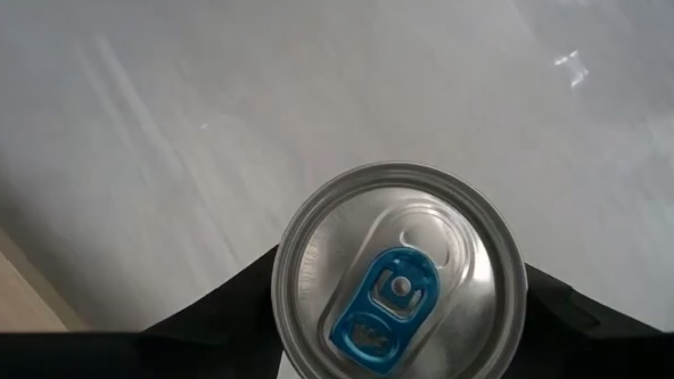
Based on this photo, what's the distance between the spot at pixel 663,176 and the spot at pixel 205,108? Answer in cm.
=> 27.8cm
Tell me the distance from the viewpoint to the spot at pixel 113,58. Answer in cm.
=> 25.6cm
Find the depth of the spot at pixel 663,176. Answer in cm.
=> 20.6cm
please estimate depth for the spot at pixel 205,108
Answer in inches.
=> 9.5in
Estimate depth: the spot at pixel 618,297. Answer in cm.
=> 19.3cm
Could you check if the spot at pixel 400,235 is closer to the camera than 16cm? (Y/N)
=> Y
